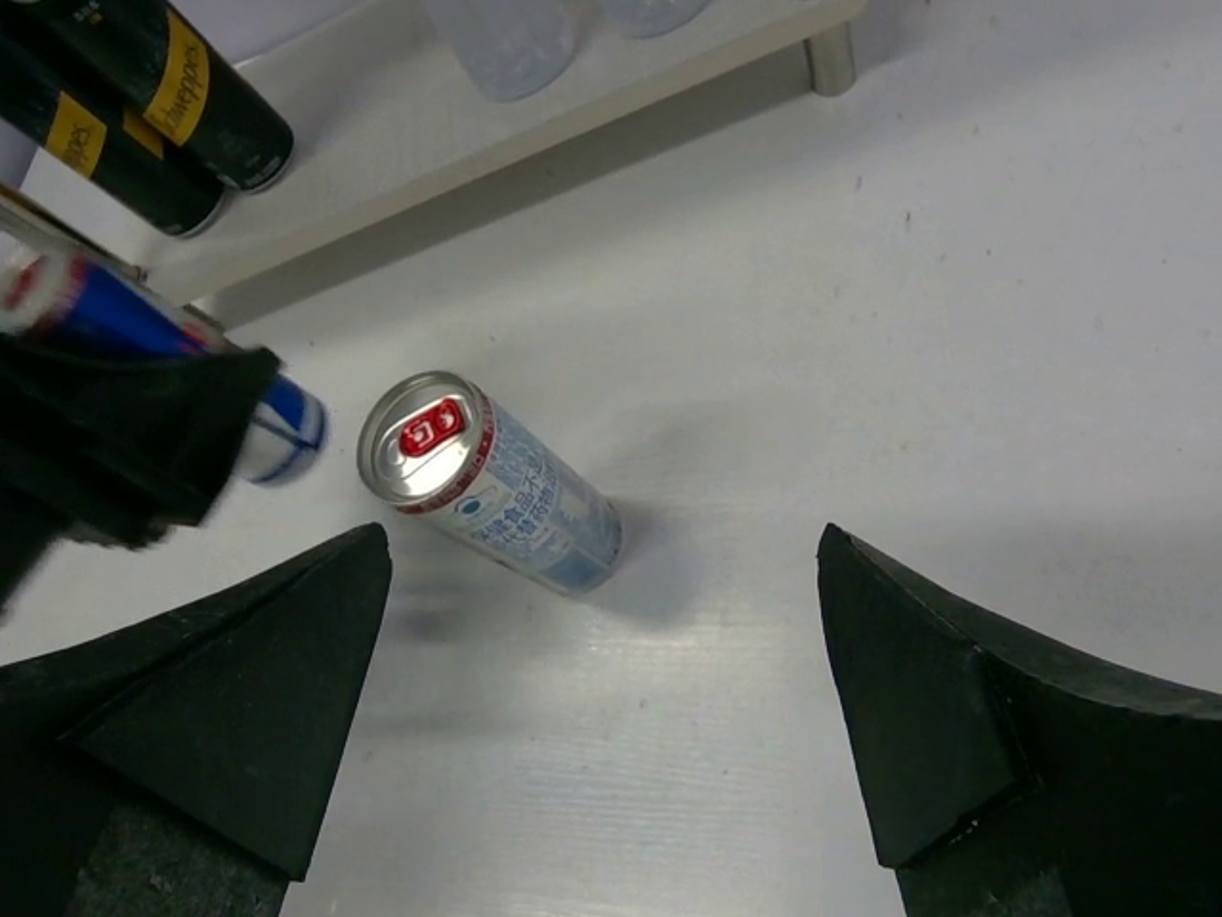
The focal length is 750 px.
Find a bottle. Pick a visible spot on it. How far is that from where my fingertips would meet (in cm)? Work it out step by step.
Where the fingertips would meet: pixel (599, 548), depth ≈ 14.9 cm
Bottle: pixel (510, 46), depth ≈ 39.5 cm
Ahead = object depth - fingertip depth = 39.5 - 14.9 = 24.6 cm
Right of the fingertips ≈ -5.6 cm
Down from the fingertips ≈ -23.5 cm
Distance = √(ahead² + right² + down²) = √(24.6² + (-5.6)² + (-23.5)²) = 34.5 cm
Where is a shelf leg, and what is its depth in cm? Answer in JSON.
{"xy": [829, 52], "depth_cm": 39.6}
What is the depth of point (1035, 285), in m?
0.34
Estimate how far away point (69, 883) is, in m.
0.07
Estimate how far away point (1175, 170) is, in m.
0.33
